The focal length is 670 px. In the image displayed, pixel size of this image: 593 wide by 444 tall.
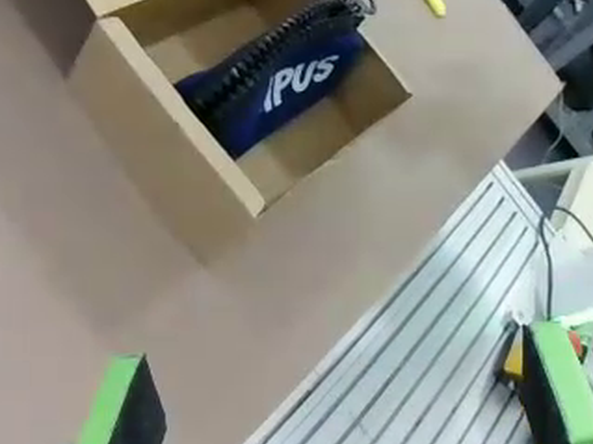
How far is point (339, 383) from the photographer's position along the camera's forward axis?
702 millimetres

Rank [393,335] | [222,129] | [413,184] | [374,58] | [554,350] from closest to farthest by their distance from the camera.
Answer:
1. [554,350]
2. [222,129]
3. [374,58]
4. [413,184]
5. [393,335]

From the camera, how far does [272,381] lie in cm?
51.1

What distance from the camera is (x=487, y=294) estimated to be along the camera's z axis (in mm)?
884

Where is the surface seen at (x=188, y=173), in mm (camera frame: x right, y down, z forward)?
(-76, -33, 472)

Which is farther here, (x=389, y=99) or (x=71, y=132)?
(x=389, y=99)

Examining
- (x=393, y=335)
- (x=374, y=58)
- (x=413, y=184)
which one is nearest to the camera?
(x=374, y=58)

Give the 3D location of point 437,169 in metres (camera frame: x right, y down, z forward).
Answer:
(0.153, -0.056, 0.720)

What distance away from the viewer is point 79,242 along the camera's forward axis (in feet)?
1.54

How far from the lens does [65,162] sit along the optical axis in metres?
0.49

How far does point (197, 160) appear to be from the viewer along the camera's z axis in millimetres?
460

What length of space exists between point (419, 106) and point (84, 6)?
0.39m

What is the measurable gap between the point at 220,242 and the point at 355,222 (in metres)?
0.17

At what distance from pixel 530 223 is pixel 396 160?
0.41 m

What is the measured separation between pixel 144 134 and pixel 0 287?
0.493 feet

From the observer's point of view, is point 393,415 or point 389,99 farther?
point 393,415

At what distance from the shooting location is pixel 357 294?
0.59 meters

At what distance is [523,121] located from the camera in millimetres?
864

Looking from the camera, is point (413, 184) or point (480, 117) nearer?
point (413, 184)

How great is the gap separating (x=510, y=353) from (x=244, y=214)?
514mm

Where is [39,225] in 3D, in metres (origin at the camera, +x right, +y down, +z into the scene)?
(-0.182, 0.005, 0.456)

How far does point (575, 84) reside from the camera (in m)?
2.55

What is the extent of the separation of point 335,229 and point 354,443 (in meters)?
0.24
